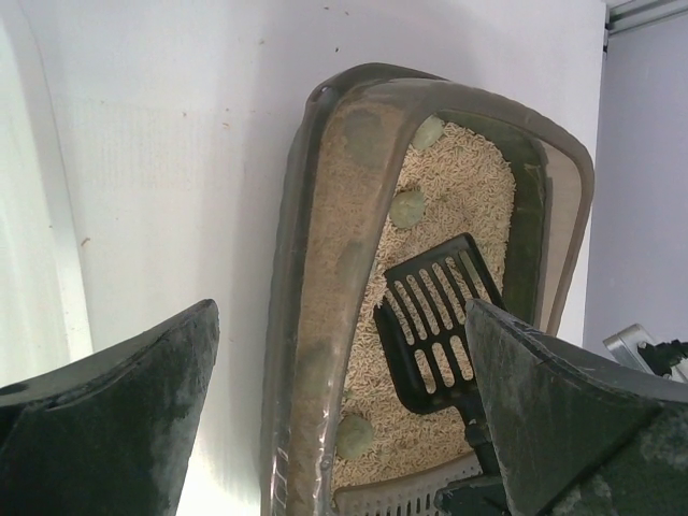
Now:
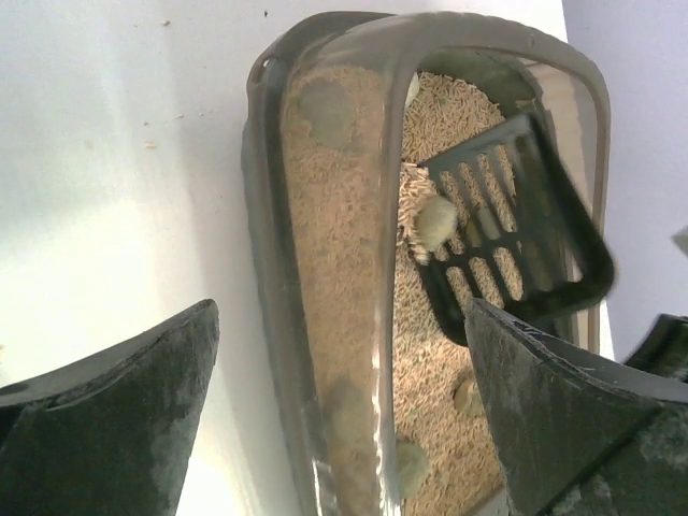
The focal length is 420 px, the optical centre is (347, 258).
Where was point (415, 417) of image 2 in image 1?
[373, 400]
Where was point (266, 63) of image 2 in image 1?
[324, 89]
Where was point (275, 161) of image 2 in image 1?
[312, 160]
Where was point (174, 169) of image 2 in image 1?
[238, 148]
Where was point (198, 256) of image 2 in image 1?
[237, 216]
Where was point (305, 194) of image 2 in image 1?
[327, 188]
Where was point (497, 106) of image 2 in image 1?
[508, 164]
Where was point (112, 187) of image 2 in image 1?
[191, 149]
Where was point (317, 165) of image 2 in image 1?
[341, 169]
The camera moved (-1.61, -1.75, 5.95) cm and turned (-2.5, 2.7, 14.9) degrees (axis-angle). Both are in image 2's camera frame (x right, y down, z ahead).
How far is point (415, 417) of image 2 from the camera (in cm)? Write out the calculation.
Match in image 1: (373, 400)
Lens distortion: small
Corrected for the turn = (373, 400) rotated by (2.5, -2.7, -14.9) degrees = (386, 371)
Shift in y = 371 - 417 = -46 px
Pixels from centre = 371 - 258 = 113 px
Depth = (focal length * move down - pixels from centre * move ahead) / shift = (420 * (-1.75) - 113 * 5.95) / (-46) = (-735 - 672.35) / (-46) = -1407.35 / (-46) = 30.6 cm
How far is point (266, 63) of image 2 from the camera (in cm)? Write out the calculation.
Match in image 1: (324, 89)
Lens distortion: small
Corrected for the turn = (324, 89) rotated by (2.5, -2.7, -14.9) degrees = (257, 81)
Shift in y = 81 - 63 = 18 px
Pixels from centre = 81 - 258 = -177 px
Depth = (focal length * move down - pixels from centre * move ahead) / shift = (420 * (-1.75) - (-177) * 5.95) / 18 = (-735 - (-1053.15)) / 18 = 318.15 / 18 = 17.7 cm
